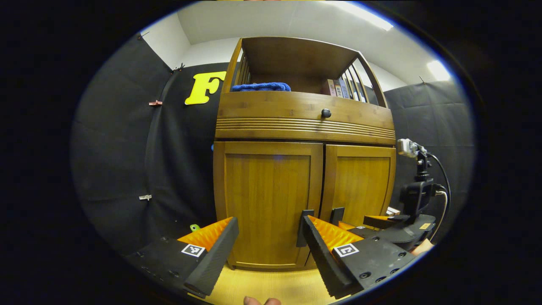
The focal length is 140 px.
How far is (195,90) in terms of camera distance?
0.739 metres

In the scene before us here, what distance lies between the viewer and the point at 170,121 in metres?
0.706

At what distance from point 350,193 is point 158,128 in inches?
43.28

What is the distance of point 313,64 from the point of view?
583 mm

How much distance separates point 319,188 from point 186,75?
1.201 metres

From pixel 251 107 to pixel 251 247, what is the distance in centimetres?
45.7

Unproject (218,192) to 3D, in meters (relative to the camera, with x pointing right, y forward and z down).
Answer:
(-0.133, 0.315, 0.111)

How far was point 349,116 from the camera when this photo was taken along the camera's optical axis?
0.319 metres

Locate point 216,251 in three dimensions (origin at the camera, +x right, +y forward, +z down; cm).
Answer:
(-4.1, 7.1, 8.2)

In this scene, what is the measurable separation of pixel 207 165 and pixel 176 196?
1.171 ft

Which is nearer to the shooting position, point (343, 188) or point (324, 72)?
point (343, 188)

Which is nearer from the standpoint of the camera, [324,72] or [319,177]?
[319,177]

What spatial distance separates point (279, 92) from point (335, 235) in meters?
0.366

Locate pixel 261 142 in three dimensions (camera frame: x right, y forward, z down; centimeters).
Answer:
(-2.3, 31.9, -3.2)

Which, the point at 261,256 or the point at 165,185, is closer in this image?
the point at 261,256

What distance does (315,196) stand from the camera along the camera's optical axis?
1.038 feet

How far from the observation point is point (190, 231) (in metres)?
0.716

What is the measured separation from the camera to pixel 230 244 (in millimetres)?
102

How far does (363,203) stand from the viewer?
1.002 ft

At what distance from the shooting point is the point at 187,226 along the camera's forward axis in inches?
28.15

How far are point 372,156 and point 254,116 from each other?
0.351 meters
